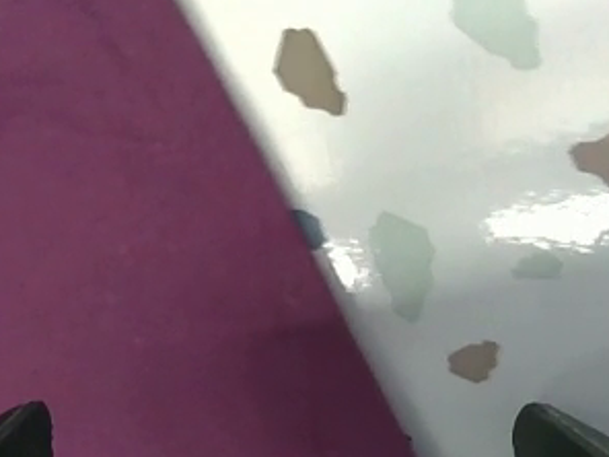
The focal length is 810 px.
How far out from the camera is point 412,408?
0.525 ft

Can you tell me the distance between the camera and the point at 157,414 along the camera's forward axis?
0.598 feet

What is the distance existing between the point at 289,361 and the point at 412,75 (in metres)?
0.06

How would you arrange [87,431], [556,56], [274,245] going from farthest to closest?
[87,431], [274,245], [556,56]

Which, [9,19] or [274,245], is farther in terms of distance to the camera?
[9,19]

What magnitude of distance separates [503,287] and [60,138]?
0.10 m

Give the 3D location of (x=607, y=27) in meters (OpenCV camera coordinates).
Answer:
(0.052, -0.034, 0.143)

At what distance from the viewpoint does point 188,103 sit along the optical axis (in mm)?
174

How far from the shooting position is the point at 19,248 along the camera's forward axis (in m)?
0.19

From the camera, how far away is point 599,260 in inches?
5.72

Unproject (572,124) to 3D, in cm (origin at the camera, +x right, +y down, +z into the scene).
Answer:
(4.7, -1.8, 14.6)

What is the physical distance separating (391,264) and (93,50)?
8.1cm

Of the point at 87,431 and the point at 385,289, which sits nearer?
the point at 385,289

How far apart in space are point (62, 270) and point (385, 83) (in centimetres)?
8.7

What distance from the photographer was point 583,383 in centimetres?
14.7

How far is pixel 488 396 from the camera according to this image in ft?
0.51

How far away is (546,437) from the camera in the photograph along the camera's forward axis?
0.13 metres

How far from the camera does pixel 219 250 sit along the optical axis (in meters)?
0.17

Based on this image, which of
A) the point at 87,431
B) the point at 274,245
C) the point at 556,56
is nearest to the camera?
the point at 556,56

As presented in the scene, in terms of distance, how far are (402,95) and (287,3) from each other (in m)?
0.03

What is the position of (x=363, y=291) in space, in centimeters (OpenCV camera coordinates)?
(1.2, 1.3, 16.3)

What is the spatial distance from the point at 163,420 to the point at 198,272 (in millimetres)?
36

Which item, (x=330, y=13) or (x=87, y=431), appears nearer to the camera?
(x=330, y=13)
